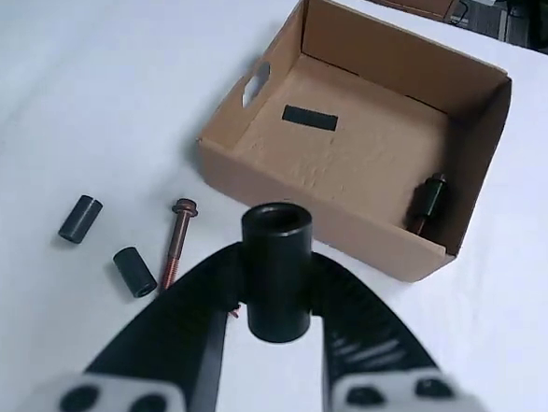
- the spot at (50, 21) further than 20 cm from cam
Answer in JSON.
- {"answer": true}
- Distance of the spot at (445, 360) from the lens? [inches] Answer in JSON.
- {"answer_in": 12.0}
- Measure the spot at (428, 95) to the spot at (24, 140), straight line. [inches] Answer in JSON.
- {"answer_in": 14.5}
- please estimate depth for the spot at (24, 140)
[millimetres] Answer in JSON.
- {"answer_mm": 369}
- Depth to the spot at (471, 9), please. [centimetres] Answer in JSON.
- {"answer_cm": 203.7}
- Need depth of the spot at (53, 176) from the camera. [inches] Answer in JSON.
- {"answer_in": 14.0}
